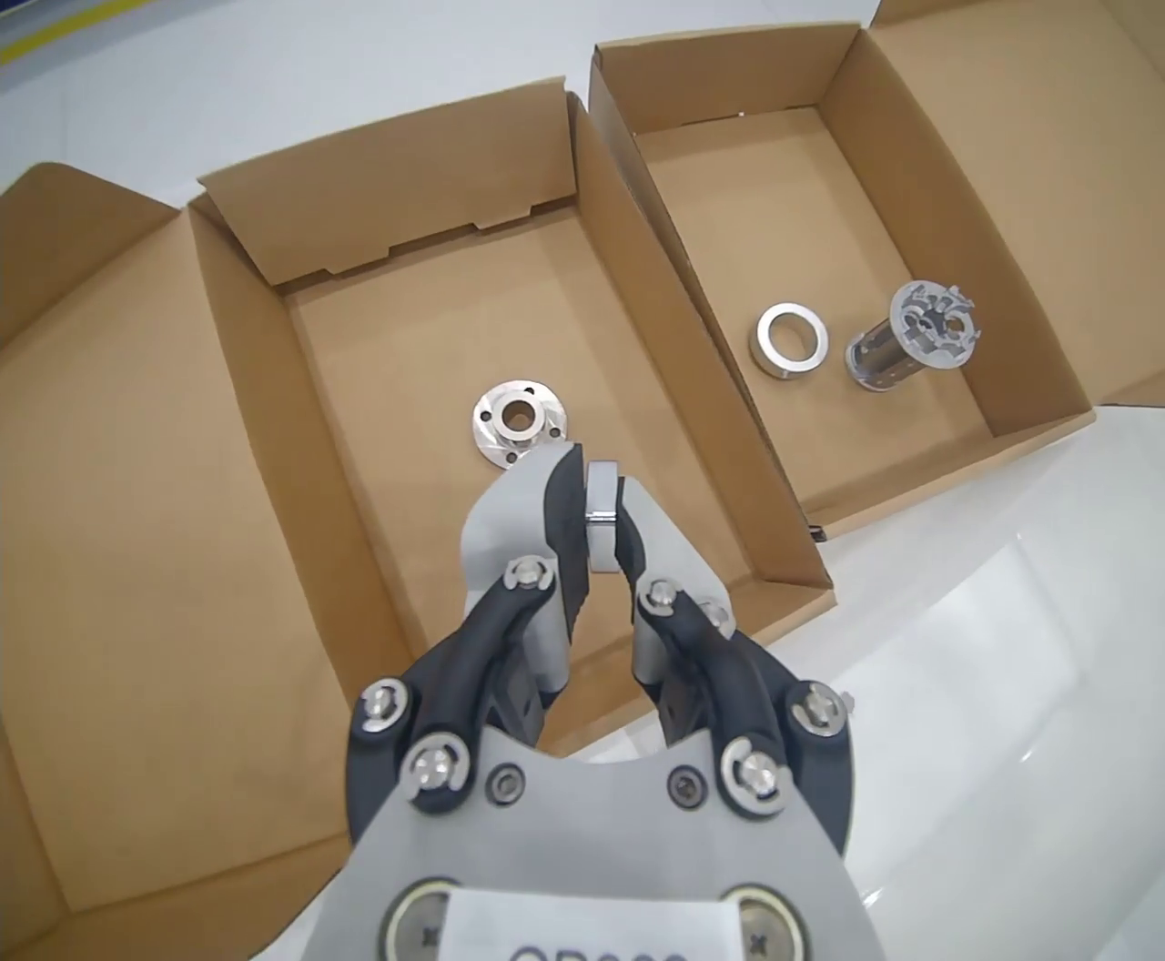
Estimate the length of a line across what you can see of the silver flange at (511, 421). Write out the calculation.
Physical size ≈ 5.7 cm
Edge pixels: (474, 441), (558, 398)
Size in the image = √((558 - 474)² + (441 - 398)²) = 94 px
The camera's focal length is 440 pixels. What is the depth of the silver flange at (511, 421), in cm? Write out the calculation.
Distance = focal length × physical size / size in the image = 440 × 5.7 / 94 = 26.7 cm
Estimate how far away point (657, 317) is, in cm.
25.5
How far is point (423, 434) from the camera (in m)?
0.257
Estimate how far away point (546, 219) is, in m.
0.291
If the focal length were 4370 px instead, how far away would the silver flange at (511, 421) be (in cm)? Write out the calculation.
Distance = focal length × physical size / size in the image = 4370 × 5.7 / 94 = 265.0 cm
